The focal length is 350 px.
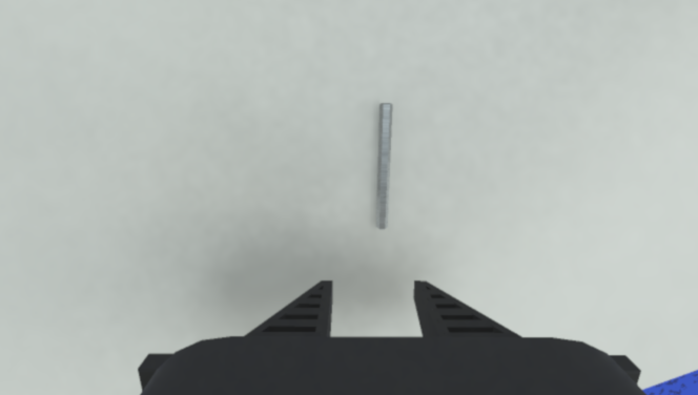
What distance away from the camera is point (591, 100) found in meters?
0.152

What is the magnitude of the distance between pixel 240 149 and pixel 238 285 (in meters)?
0.075

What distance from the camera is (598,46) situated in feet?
0.476

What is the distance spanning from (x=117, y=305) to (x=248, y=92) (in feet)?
0.467

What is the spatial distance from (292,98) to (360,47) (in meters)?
0.037

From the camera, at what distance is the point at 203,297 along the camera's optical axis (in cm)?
19.3

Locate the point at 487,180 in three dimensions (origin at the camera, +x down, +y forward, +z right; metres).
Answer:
(-0.008, 0.166, 0.066)

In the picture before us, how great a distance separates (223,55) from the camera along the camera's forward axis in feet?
0.492

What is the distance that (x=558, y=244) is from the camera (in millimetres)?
176

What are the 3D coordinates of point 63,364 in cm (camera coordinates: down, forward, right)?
(10.0, 21.1, -17.1)

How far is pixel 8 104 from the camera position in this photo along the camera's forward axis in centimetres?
16.0

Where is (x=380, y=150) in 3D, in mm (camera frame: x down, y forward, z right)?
(-22, 159, 14)

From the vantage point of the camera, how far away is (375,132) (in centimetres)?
16.0

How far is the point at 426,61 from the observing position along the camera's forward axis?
0.488ft

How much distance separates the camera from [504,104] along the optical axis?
0.505ft

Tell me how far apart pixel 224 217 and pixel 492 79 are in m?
0.143

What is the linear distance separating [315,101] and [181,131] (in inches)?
2.59
